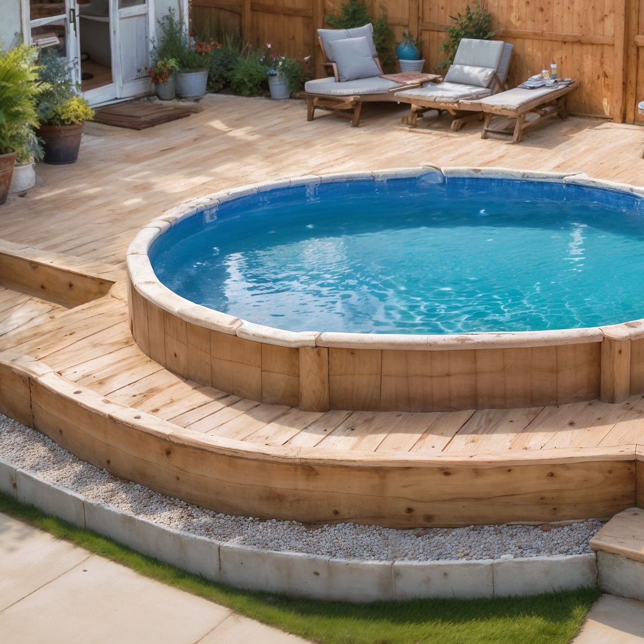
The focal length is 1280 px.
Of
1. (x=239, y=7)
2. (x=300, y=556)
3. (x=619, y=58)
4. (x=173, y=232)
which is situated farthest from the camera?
(x=239, y=7)

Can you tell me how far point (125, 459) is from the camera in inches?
262

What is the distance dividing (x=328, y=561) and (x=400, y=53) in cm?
921

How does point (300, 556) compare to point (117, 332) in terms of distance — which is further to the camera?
point (117, 332)

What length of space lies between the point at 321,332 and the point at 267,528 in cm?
151

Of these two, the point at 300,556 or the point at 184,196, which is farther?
the point at 184,196

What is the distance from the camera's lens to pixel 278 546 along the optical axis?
6020 millimetres

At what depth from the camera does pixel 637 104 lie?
12.7 metres

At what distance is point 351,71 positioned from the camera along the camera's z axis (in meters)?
13.5

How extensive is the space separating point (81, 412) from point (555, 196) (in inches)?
201

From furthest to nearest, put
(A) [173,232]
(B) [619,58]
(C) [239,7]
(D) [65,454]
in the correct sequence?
(C) [239,7] → (B) [619,58] → (A) [173,232] → (D) [65,454]

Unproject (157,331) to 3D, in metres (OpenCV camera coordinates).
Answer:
(-0.94, 0.05, 7.40)

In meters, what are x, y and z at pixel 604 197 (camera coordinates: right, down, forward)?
(2.31, -1.01, 10.27)

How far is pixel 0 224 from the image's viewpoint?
391 inches

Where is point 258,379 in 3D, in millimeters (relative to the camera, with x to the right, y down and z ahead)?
(-336, 306, 6885)

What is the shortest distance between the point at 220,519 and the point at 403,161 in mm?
5857

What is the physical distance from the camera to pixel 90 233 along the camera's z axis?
964cm

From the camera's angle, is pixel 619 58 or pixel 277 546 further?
pixel 619 58

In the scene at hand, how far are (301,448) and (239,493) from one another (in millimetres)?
379

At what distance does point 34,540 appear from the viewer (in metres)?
6.48

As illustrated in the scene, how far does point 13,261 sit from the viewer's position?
357 inches

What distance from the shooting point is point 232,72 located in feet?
47.8

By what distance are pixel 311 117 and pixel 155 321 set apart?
636cm
